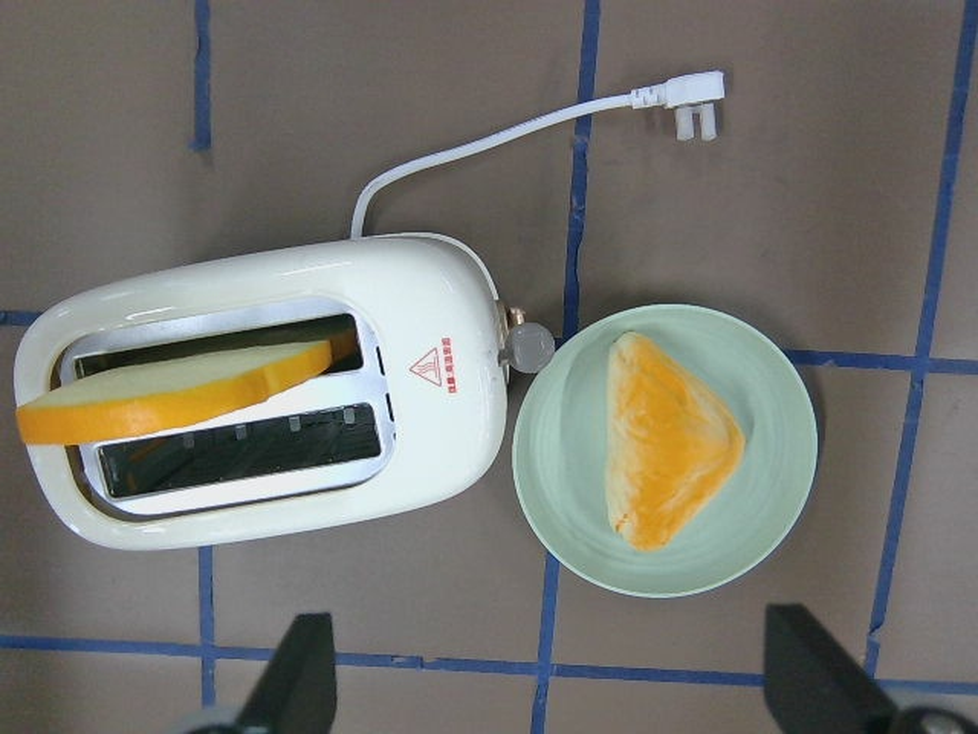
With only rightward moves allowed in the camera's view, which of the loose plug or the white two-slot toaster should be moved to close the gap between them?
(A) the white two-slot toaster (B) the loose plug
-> (A) the white two-slot toaster
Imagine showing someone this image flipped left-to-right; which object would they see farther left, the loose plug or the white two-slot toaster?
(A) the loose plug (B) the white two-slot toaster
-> (A) the loose plug
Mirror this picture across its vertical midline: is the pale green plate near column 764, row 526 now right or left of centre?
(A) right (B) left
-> (B) left
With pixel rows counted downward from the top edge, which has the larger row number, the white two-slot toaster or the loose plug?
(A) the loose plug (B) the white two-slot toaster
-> (B) the white two-slot toaster
